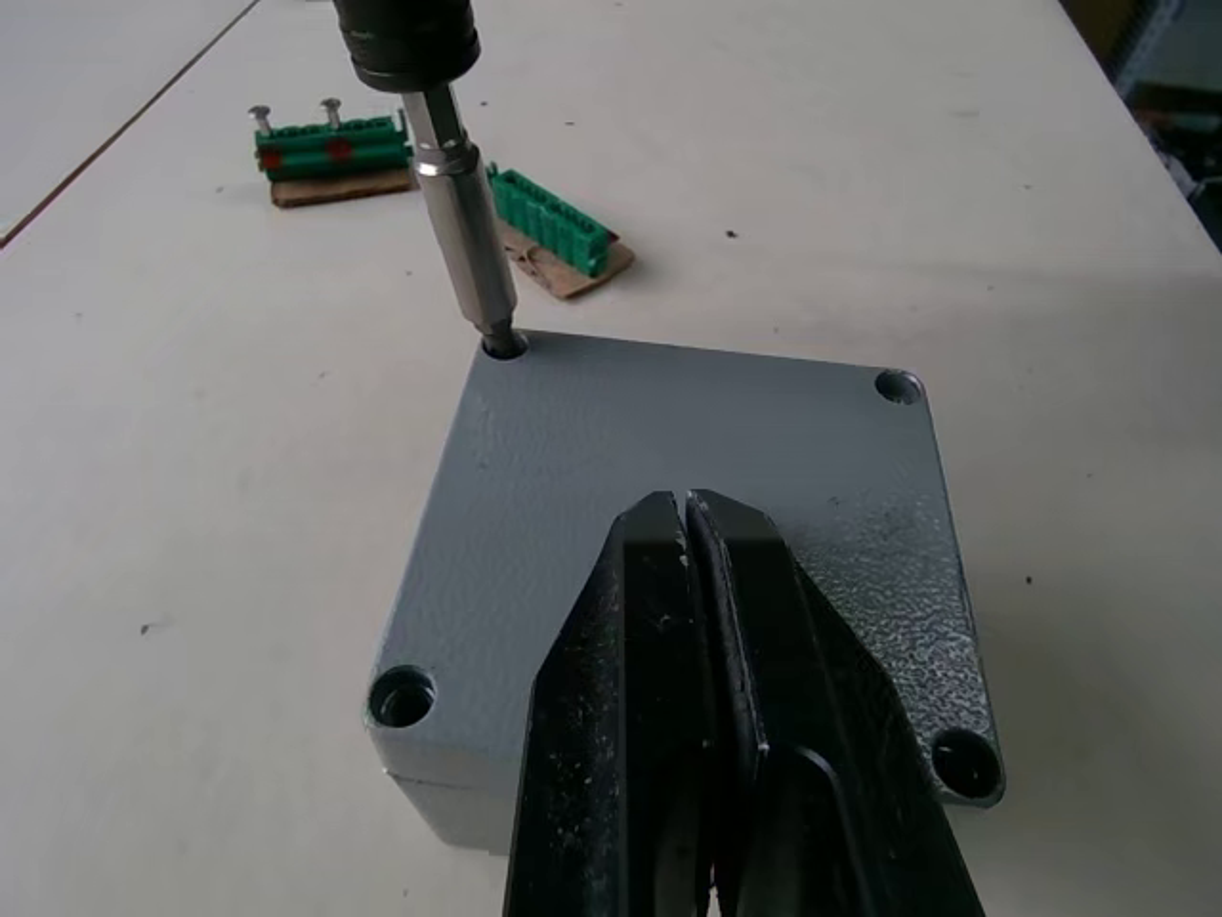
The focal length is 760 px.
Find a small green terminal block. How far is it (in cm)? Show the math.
Pixel: (579, 239)
Edges: (533, 239), (559, 199)
Apparent size = √((559 - 533)² + (239 - 199)²) = 48 px
Actual size ≈ 1.4 cm
Distance = focal length × actual size / apparent size = 760 × 1.4 / 48 = 22.2 cm
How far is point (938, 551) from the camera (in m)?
0.107
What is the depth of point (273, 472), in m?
0.179
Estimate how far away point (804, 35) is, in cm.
34.4
